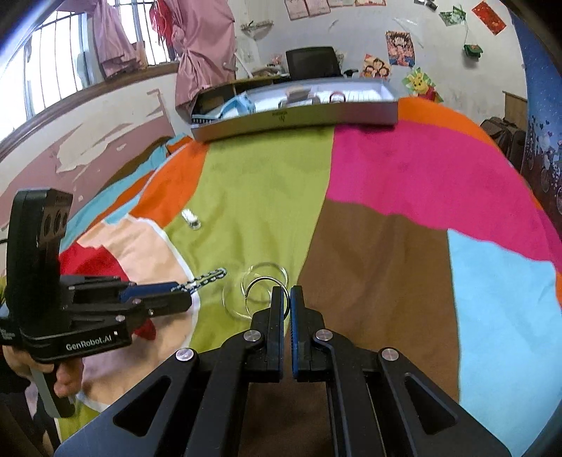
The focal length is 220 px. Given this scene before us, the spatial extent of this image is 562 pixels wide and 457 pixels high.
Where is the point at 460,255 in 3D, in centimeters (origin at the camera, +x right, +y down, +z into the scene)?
(16.4, 1.5, 15.4)

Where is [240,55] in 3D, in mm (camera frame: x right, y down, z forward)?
(-438, -1798, 1529)

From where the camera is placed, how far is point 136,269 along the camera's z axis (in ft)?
0.730

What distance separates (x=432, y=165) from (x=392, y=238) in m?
0.120

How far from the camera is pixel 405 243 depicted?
0.177 m

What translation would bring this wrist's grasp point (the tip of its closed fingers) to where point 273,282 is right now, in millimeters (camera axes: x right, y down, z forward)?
(-12, 4, 68)

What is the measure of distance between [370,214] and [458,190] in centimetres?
12.1

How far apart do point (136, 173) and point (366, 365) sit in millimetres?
1095

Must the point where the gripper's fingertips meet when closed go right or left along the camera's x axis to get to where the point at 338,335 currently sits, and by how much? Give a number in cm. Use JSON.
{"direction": "right", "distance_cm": 2.0}

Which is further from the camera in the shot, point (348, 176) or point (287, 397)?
point (348, 176)

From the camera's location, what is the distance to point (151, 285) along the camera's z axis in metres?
0.158

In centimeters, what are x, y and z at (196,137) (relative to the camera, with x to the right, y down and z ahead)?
(-15.9, -18.2, 33.6)

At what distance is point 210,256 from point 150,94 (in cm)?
129.8

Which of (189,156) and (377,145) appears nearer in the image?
(377,145)

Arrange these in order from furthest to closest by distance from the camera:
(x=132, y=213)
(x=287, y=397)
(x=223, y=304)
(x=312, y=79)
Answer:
(x=312, y=79), (x=132, y=213), (x=223, y=304), (x=287, y=397)

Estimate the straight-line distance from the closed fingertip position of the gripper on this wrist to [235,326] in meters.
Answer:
0.069

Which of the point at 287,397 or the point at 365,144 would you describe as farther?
the point at 365,144

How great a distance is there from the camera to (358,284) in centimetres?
16.5

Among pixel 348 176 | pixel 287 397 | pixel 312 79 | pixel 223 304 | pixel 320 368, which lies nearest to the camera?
pixel 320 368

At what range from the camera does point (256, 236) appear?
24.0 cm

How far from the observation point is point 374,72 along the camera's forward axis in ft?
4.834

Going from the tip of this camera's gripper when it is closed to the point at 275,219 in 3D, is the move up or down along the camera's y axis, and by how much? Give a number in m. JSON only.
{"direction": "up", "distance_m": 0.058}

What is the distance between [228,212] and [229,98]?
1.104 meters

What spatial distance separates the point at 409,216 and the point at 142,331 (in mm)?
281

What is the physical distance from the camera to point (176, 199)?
0.321 metres

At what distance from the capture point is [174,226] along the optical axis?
277mm

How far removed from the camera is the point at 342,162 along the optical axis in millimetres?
242
